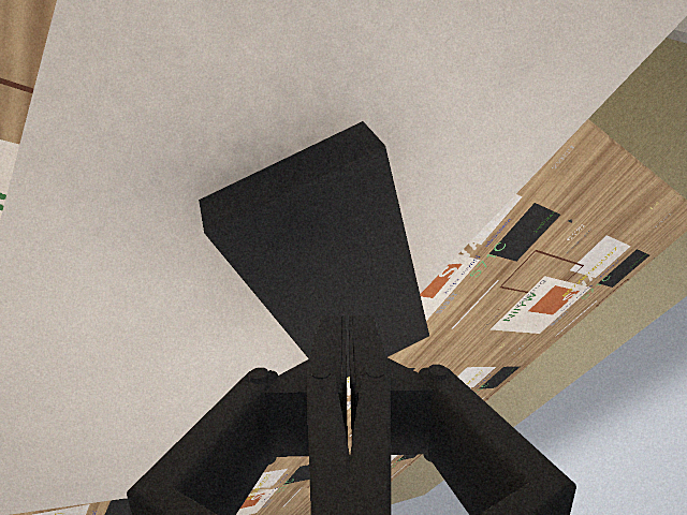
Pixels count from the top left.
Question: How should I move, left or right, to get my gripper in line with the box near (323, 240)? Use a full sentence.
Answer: In the photo, the box near (323, 240) is found to the left of the gripper.

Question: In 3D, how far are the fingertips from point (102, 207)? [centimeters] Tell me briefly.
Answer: Straight-line range from the fingertips to point (102, 207): 13.7 centimeters.

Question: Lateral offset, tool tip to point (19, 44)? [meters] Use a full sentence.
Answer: Relative to the jaws, the side-to-side position of point (19, 44) is 0.115 meters to the left.

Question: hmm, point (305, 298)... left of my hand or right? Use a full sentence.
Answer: From the hand's current position, point (305, 298) is to the left.

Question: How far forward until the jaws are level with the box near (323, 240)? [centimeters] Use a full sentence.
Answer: Along the tool axis, the box near (323, 240) sits beyond the tool tip by 8.4 centimeters.

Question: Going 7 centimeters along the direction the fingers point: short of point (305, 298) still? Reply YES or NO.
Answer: YES.

